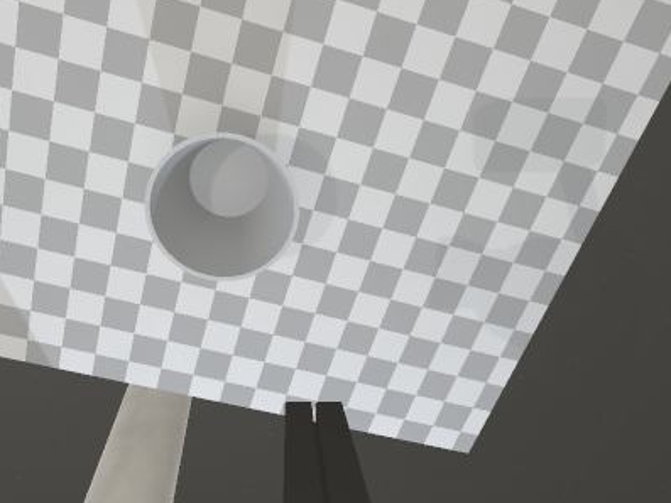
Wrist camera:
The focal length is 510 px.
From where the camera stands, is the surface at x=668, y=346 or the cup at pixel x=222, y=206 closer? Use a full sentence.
Of the surface at x=668, y=346 and the cup at pixel x=222, y=206, nearest the camera position is the cup at pixel x=222, y=206.

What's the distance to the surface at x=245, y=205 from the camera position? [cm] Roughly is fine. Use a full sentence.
The surface at x=245, y=205 sits 37 centimeters from the camera.

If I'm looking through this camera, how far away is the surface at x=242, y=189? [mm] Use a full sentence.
From where the picture was taken, the surface at x=242, y=189 is about 368 millimeters away.

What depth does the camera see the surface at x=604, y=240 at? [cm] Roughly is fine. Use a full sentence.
From the viewpoint of this photo, the surface at x=604, y=240 is 138 centimeters away.

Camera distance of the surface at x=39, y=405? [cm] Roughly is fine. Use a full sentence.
Looking through the camera, the surface at x=39, y=405 is about 131 centimeters away.

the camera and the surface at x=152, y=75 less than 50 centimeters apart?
yes

